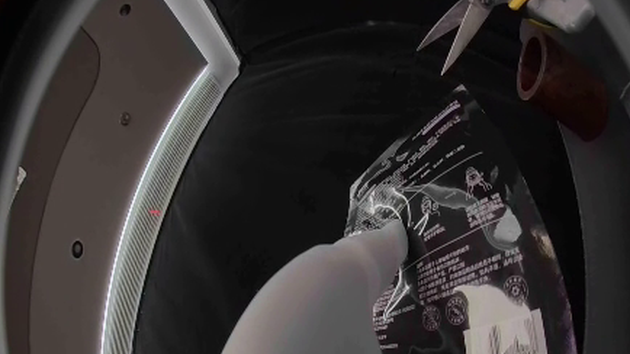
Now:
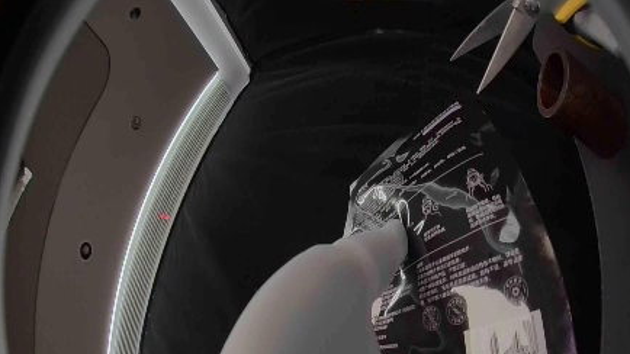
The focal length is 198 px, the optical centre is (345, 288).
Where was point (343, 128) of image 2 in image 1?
[333, 119]
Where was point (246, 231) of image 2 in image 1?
[236, 224]
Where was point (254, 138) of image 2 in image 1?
[244, 131]
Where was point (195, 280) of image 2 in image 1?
[187, 275]
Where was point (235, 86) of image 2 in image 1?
[225, 79]
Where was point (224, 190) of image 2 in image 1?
[214, 184]
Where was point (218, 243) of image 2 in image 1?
[209, 237]
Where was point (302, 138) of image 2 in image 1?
[292, 130]
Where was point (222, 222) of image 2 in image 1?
[213, 216]
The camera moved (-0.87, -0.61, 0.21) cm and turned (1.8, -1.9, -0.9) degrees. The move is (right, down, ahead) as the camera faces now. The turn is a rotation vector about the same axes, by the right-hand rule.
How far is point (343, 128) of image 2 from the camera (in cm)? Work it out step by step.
In image 1: (333, 119)
Lens distortion: too large to triangulate
Depth ≈ 65.7 cm
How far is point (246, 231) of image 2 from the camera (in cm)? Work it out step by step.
In image 1: (236, 224)
Lens distortion: too large to triangulate
Depth ≈ 71.5 cm
